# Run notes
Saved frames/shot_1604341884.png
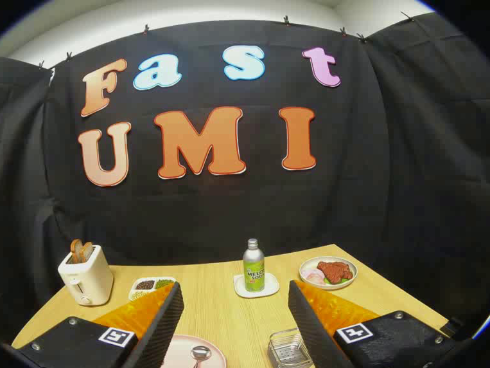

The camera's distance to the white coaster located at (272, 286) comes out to 0.566 m.
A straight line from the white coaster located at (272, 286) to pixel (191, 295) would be 0.255 m long.
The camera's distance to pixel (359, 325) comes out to 0.062 m.
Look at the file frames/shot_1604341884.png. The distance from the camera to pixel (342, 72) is 0.863 m.
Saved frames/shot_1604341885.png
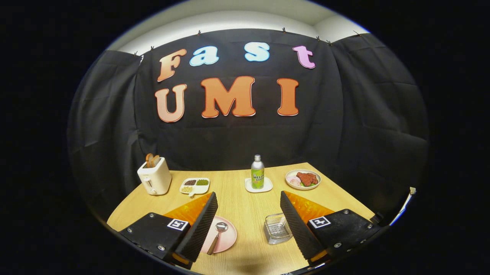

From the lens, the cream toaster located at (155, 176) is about 0.445 m away.
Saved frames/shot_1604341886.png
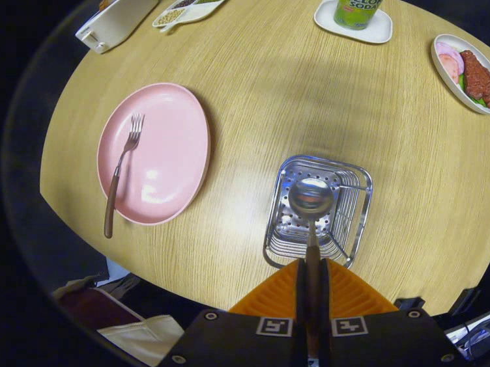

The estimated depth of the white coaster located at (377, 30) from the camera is 0.210 m.
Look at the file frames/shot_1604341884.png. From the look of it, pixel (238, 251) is 0.864 m from the camera.
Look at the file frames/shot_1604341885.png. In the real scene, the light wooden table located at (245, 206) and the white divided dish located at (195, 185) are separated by 0.291 m, point to point.
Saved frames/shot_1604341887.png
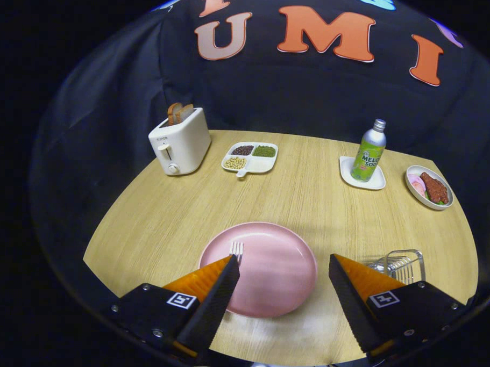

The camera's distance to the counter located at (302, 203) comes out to 0.383 m.
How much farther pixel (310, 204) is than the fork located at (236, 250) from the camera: 0.067 m.
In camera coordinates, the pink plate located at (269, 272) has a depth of 0.269 m.
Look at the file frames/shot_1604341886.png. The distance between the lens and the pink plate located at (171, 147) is 0.279 m.
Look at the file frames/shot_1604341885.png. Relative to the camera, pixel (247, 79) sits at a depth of 0.734 m.
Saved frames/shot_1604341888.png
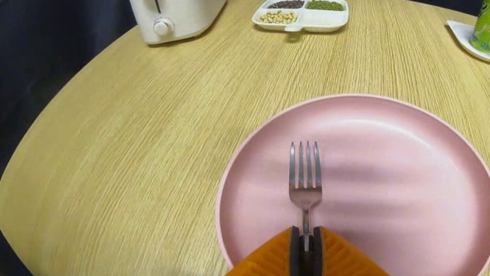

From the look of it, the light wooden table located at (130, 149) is 0.248 m from the camera.
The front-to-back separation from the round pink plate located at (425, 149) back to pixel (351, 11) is 0.217 m.
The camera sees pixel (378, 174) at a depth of 0.176 m.
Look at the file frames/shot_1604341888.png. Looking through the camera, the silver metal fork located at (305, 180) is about 0.178 m away.
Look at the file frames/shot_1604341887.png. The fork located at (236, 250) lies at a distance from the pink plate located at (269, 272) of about 0.078 m.
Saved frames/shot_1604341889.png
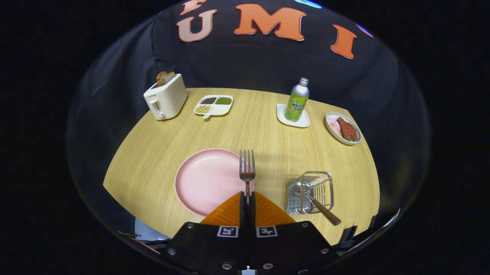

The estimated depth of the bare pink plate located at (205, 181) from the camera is 0.299 m.
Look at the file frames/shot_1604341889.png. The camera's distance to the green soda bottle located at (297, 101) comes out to 0.376 m.
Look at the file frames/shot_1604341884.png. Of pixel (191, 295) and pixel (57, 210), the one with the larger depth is pixel (57, 210).
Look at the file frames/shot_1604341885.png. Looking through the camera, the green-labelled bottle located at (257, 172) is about 0.540 m away.
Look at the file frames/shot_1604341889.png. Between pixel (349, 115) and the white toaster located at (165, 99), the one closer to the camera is the white toaster located at (165, 99).
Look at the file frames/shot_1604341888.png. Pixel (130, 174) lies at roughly 0.225 m from the camera.
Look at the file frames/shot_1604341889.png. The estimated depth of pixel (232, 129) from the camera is 0.432 m.
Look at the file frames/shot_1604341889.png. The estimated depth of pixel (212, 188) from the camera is 0.288 m.
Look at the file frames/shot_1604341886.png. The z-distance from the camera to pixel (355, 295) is 0.082 m.
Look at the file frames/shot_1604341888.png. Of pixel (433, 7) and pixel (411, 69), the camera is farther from pixel (433, 7).
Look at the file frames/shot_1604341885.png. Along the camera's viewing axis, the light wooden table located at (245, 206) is 0.455 m out.
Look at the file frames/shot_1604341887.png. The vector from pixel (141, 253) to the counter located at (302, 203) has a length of 0.402 m.
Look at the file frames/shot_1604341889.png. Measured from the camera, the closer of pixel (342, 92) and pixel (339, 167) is pixel (339, 167).
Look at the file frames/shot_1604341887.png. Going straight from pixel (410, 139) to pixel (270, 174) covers 0.639 m.
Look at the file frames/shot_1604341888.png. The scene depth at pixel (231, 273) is 0.097 m.
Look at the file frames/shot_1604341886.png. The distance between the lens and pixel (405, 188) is 0.216 m.
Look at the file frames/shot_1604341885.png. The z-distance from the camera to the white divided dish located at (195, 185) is 0.576 m.
